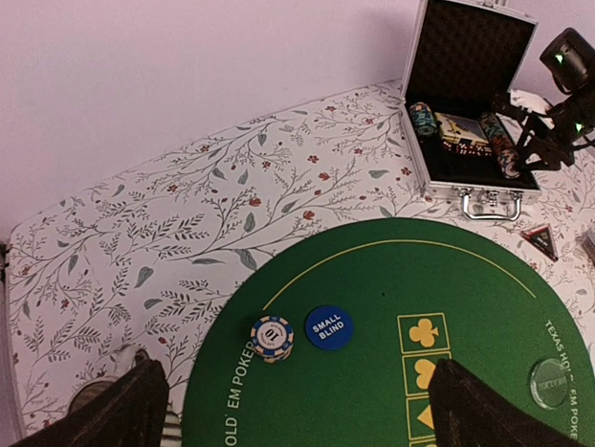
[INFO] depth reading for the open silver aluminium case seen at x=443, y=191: 44.5 centimeters
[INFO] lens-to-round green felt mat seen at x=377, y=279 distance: 35.8 centimeters
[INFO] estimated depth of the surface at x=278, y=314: 33.4 centimeters
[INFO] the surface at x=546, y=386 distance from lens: 26.2 centimeters
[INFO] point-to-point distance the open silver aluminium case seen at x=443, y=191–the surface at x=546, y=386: 30.2 centimeters
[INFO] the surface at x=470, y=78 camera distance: 47.8 centimeters
